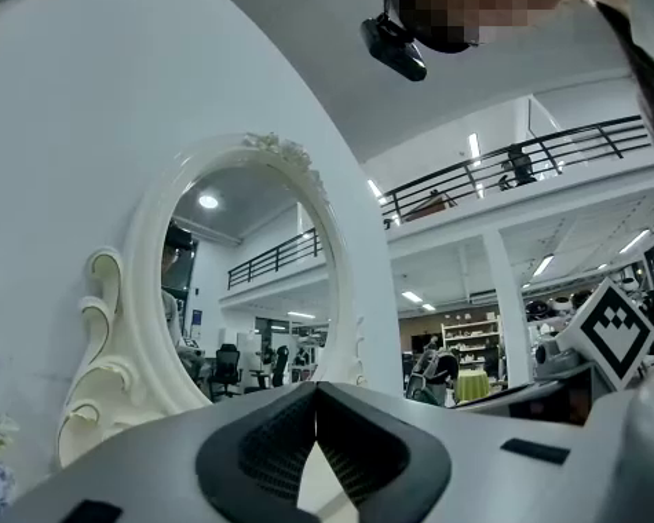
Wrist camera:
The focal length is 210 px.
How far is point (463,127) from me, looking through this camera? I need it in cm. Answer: 369.5 cm from the camera.
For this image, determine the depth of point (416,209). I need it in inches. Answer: Roughly 135.2 in from the viewpoint.
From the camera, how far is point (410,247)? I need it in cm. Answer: Point (410,247) sits about 311.4 cm away.
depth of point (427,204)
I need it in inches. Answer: Looks like 134.1 in.
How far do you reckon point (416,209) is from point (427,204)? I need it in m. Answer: Straight line: 0.225 m.
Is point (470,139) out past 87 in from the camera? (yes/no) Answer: yes
